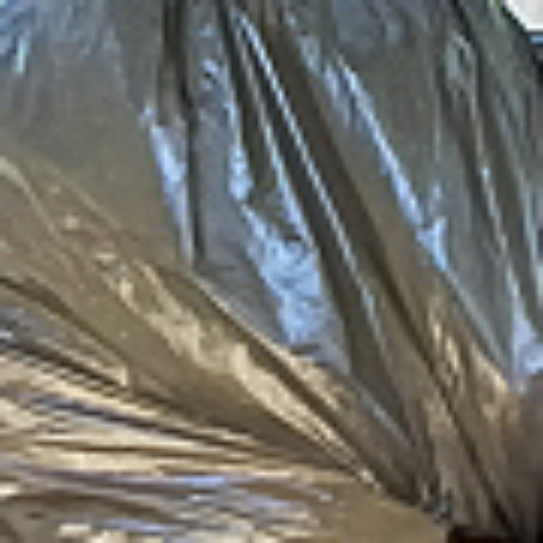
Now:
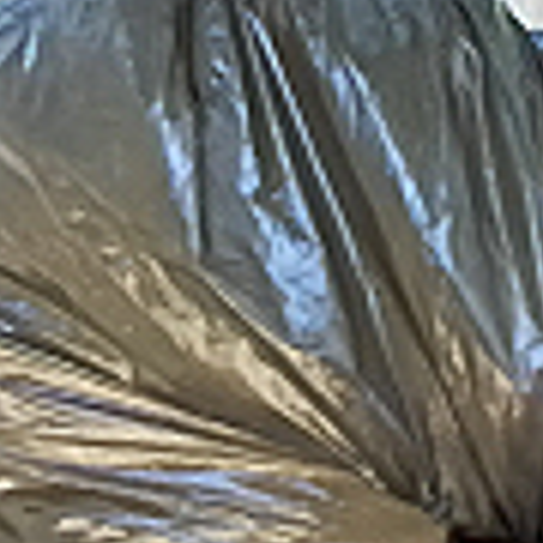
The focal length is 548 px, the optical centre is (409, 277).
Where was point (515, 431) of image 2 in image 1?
[513, 432]
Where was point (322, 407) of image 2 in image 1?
[322, 413]
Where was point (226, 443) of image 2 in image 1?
[228, 449]
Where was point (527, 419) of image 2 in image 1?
[525, 420]
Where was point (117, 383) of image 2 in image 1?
[116, 388]
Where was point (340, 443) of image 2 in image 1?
[341, 448]
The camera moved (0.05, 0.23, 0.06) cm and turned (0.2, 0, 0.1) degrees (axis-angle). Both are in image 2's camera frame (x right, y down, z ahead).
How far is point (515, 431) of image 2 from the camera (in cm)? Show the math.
In image 1: (513, 432)
Lens distortion: small
Corrected for the turn = (513, 432) rotated by (-0.2, 0, -0.1) degrees = (513, 434)
Shift in y = 434 - 431 = 3 px, too small to triangulate
Depth by eye: about 12.5 cm
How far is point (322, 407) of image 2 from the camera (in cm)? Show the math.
In image 1: (322, 413)
Lens distortion: small
Corrected for the turn = (322, 413) rotated by (-0.2, 0, -0.1) degrees = (322, 415)
Shift in y = 415 - 407 = 8 px, too small to triangulate
Depth by eye: about 12.7 cm
